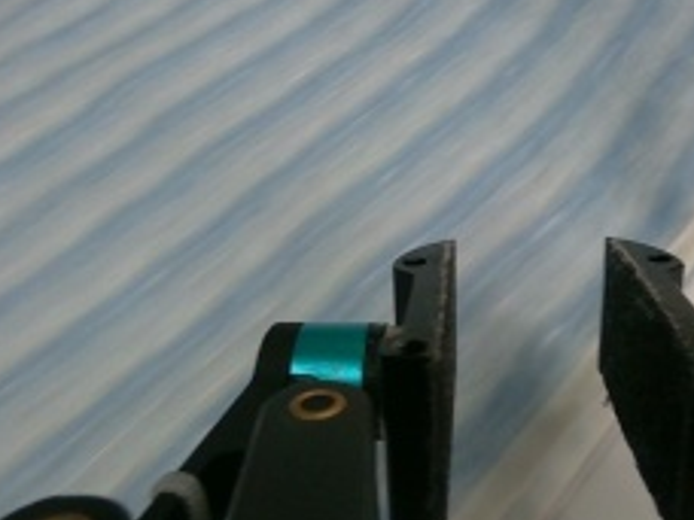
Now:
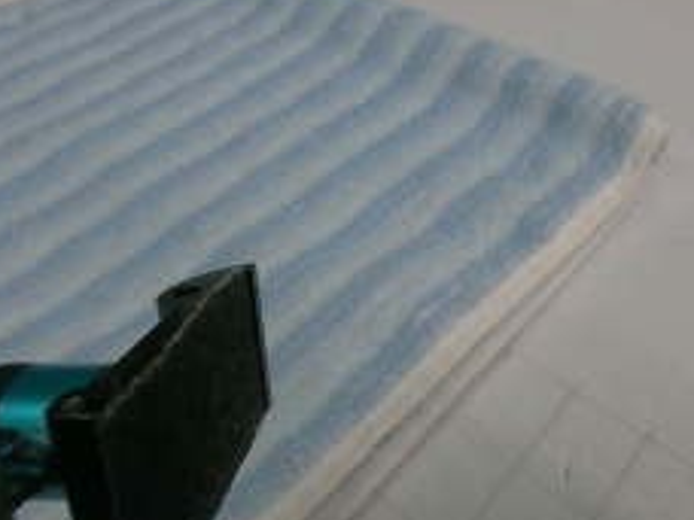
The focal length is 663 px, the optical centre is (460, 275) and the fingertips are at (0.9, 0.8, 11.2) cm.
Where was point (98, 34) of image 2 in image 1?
out of view
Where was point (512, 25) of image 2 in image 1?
out of view
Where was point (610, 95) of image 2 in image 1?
out of view
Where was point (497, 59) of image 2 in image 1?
out of view
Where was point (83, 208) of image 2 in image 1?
[133, 169]
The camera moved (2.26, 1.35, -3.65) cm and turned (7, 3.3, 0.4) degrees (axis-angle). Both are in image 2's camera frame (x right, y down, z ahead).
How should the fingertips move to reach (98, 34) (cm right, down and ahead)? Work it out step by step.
Same point in image 1: out of view, so can't triangulate
Depth by eye ≈ 25.9 cm
Right of the camera ≈ -14.3 cm
Down from the camera ≈ -9.5 cm
Offset = (right, down, depth) - fingertips = (-14.3, -9.5, 25.9) - (0.9, 0.8, 11.2) = (-15.2, -10.3, 14.7) cm
If I closed now, would that point be between the fingertips? no
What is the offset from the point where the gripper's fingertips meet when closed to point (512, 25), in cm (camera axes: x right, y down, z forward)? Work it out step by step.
Same point in image 1: out of view, so can't triangulate
Depth by eye ≈ 25.9 cm
Right of the camera = (x - centre x) · depth / focal length = (512 - 460) · 25.9 / 663 = 2.0 cm
Down from the camera = (y - centre y) · depth / focal length = (25 - 275) · 25.9 / 663 = -9.8 cm
Offset = (right, down, depth) - fingertips = (2.0, -9.8, 25.9) - (0.9, 0.8, 11.2) = (1.1, -10.6, 14.7) cm
If I closed now, would that point be between the fingertips? no
